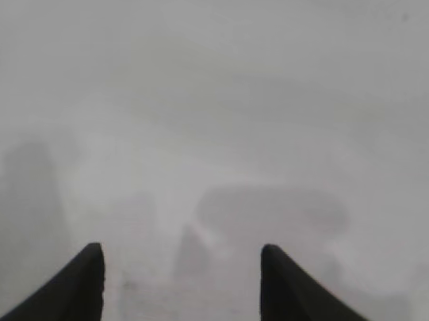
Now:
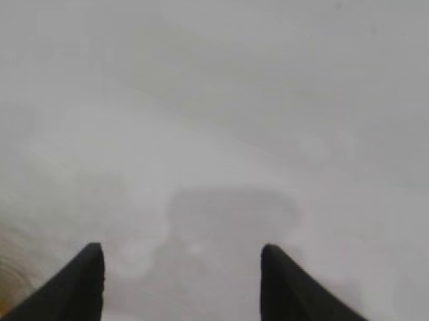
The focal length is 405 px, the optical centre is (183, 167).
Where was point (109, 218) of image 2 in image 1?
[126, 257]
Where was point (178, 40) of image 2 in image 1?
[186, 55]
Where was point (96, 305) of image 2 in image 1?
on the gripper
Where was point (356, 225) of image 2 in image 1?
[408, 243]
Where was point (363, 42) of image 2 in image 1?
[393, 33]
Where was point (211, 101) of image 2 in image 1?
[227, 117]
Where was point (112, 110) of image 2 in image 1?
[123, 137]
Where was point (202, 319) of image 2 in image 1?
out of view
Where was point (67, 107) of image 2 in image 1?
[76, 139]
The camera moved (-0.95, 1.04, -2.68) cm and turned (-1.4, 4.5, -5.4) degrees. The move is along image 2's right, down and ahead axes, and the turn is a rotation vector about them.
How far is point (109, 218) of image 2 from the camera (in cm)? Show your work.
In image 1: (126, 257)
Lens distortion: small
Without the rotation = (126, 257) rotated by (1.4, -4.5, 5.4) degrees = (86, 241)
Disparity in x = 86 - 109 = -23 px
Pixels from centre = 86 - 183 = -97 px
Depth = (focal length * move right - pixels from centre * move ahead) / disparity = (405 * (-0.95) - (-97) * (-2.68)) / (-23) = (-384.75 - 259.96) / (-23) = -644.71 / (-23) = 28.0 cm
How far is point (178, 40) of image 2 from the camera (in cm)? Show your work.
In image 1: (186, 55)
Lens distortion: small
Without the rotation = (186, 55) rotated by (1.4, -4.5, 5.4) degrees = (165, 43)
Disparity in x = 165 - 178 = -13 px
Pixels from centre = 165 - 183 = -18 px
Depth = (focal length * move right - pixels from centre * move ahead) / disparity = (405 * (-0.95) - (-18) * (-2.68)) / (-13) = (-384.75 - 48.24) / (-13) = -432.99 / (-13) = 33.3 cm
